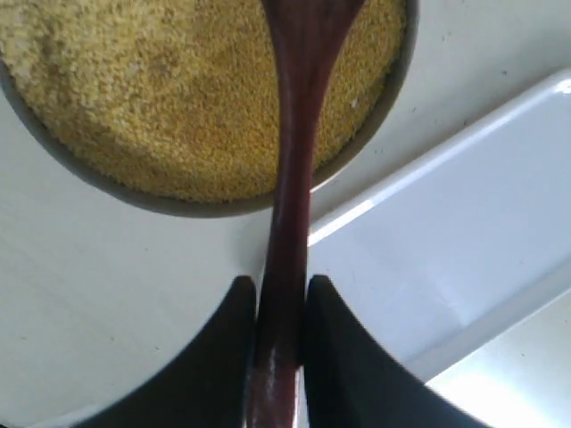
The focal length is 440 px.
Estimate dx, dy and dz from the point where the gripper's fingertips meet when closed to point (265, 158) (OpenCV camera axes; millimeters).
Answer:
(-7, -48, 67)

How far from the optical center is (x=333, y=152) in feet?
0.635

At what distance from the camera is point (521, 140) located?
12.03 inches

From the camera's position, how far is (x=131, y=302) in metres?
0.263

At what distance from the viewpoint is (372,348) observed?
83mm

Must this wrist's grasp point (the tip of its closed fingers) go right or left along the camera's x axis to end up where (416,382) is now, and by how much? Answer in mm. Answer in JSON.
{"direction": "right", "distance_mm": 22}

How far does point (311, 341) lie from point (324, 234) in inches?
7.32

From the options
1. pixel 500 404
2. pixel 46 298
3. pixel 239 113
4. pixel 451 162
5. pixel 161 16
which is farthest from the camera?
pixel 500 404

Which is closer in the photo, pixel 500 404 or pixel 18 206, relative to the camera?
pixel 18 206

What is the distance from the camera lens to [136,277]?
0.846 ft

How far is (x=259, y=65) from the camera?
0.597 feet

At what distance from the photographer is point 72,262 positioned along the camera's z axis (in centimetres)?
24.3

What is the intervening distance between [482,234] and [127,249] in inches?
9.84

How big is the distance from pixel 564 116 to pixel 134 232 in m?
0.295

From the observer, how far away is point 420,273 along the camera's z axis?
32.7cm

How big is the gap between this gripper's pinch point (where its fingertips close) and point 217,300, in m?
0.171

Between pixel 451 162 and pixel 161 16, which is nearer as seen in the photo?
pixel 161 16

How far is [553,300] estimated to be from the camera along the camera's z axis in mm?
373

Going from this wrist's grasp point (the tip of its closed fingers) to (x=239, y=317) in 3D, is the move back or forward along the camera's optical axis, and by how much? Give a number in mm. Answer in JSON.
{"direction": "back", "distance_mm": 28}

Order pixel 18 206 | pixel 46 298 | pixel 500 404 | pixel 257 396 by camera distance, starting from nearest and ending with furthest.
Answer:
1. pixel 257 396
2. pixel 18 206
3. pixel 46 298
4. pixel 500 404

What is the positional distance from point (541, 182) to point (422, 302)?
12.5 cm

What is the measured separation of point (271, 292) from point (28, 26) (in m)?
0.120

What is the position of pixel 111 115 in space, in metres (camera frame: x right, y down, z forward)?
(-0.063, -0.029, 0.161)

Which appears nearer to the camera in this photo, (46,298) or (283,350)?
(283,350)

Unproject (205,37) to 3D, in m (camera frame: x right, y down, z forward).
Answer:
(-0.031, -0.063, 0.175)

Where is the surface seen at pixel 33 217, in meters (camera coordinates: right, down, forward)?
(-0.128, 0.011, 0.227)

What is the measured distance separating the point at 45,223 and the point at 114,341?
88 mm
